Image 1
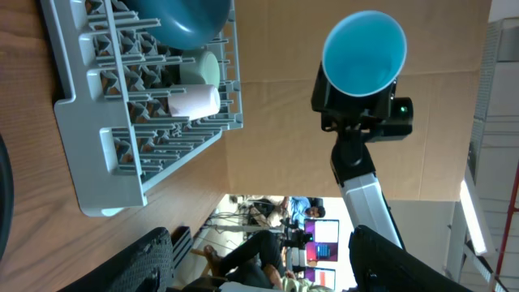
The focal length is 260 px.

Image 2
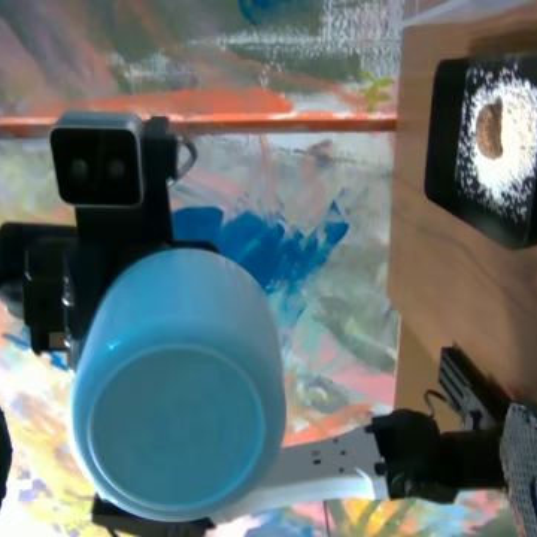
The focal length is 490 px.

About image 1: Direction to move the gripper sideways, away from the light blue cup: left.
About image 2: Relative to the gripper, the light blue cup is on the left.
